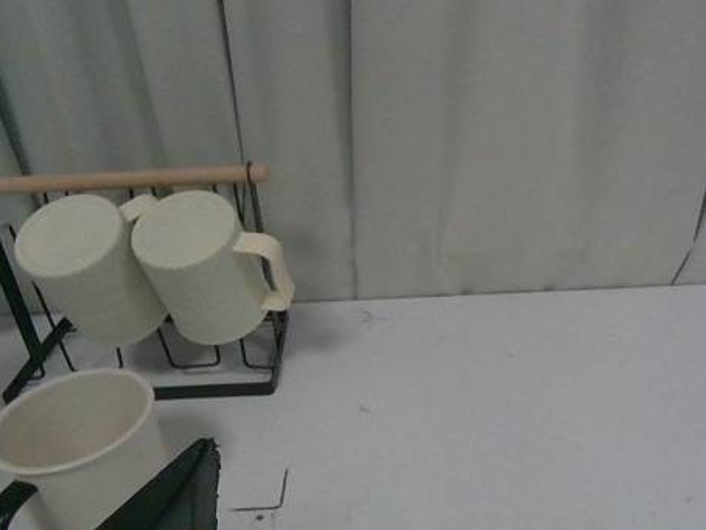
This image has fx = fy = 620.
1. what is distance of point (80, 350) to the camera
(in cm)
59.0cm.
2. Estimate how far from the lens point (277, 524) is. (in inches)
15.8in.
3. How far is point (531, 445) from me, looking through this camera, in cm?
45.0cm.
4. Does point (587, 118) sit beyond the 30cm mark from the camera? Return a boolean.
True
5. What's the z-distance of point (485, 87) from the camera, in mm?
516mm.
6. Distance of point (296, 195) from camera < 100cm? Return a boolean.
True
